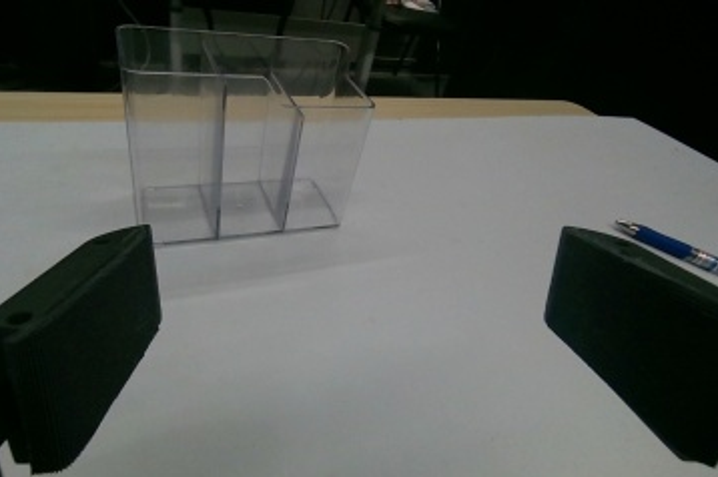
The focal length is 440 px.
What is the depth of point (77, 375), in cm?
6.6
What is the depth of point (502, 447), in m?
0.193
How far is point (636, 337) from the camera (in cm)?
7.6
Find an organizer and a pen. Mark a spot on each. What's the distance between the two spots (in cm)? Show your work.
Organizer: at (249, 109), depth ≈ 21.6 cm
Pen: at (662, 243), depth ≈ 34.1 cm
Difference across the image ≈ 31.1 cm
Depth difference = 34.1 - 21.6 = 12.5 cm
Total distance = sqrt(difference across the image^2 + depth difference^2) = sqrt(31.1^2 + 12.5^2) = 33.5 cm
